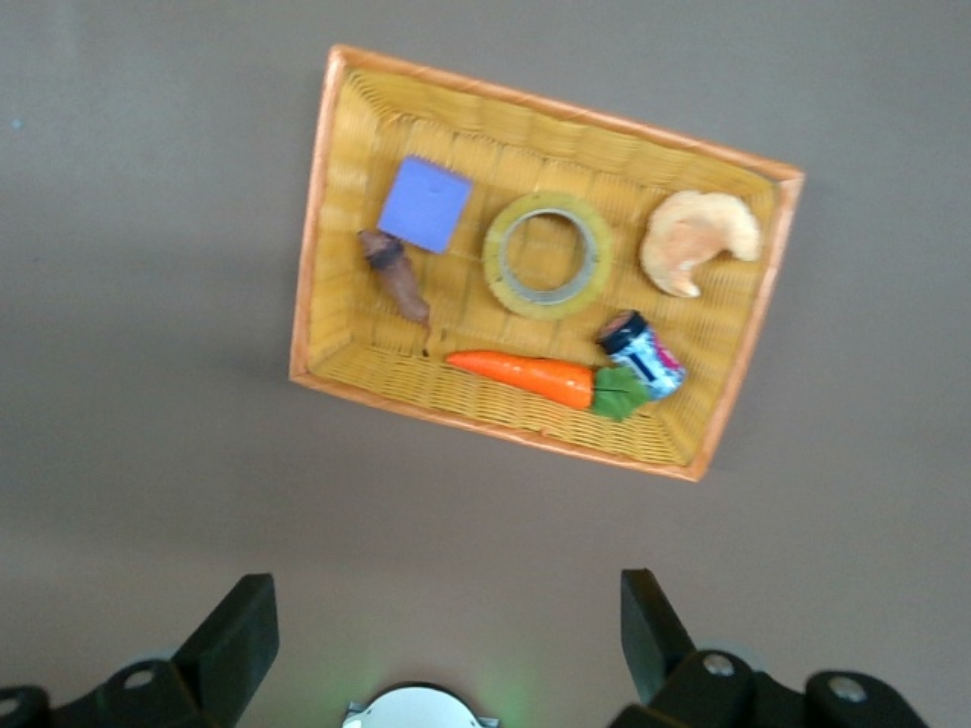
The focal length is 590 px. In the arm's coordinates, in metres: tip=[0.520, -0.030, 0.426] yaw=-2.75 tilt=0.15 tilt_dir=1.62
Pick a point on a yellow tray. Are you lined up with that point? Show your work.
Yellow tray: at (518, 143)
Going straight down, the gripper lands at: (494, 318)
Offset right in the picture ≈ 0.022 m
Offset up in the picture ≈ 0.161 m
Picture right, in the arm's axes = (cos(yaw), sin(yaw)) = (cos(-2.75), sin(-2.75)) = (-0.924, -0.382)
Picture up, in the arm's axes = (-sin(yaw), cos(yaw)) = (0.382, -0.924)
Move = offset right · picture right + offset up · picture up = 0.022 · (-0.924, -0.382) + 0.161 · (0.382, -0.924) = (0.041, -0.157) m
Target = tip + move = (0.520, -0.030) + (0.041, -0.157) = (0.561, -0.187) m
Distance to move = √(0.041² + (-0.157)²) = 0.162 m
Lined up (within 0.02 m)? 0.162 ≥ 0.02, so no
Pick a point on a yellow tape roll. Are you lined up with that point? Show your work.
Yellow tape roll: at (568, 299)
Going straight down, the gripper lands at: (494, 318)
Offset right in the picture ≈ 0.067 m
Offset up in the picture ≈ 0.025 m
Picture right, in the arm's axes = (cos(yaw), sin(yaw)) = (cos(-2.75), sin(-2.75)) = (-0.924, -0.382)
Picture up, in the arm's axes = (-sin(yaw), cos(yaw)) = (0.382, -0.924)
Move = offset right · picture right + offset up · picture up = 0.067 · (-0.924, -0.382) + 0.025 · (0.382, -0.924) = (-0.052, -0.049) m
Target = tip + move = (0.520, -0.030) + (-0.052, -0.049) = (0.468, -0.079) m
Distance to move = √((-0.052)² + (-0.049)²) = 0.071 m
Lined up (within 0.02 m)? 0.071 ≥ 0.02, so no
